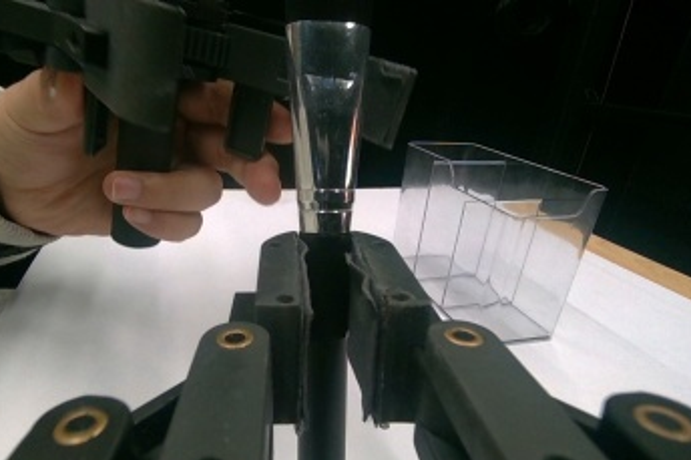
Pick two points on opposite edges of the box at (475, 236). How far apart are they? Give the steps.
Real size ≈ 12.6 cm
Opposite edges: (398, 211), (575, 270)
Size in pixels = √((575 − 398)² + (270 − 211)²) = 187 px
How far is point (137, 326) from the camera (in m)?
0.26
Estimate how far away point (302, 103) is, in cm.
8.2
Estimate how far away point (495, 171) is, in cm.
31.1
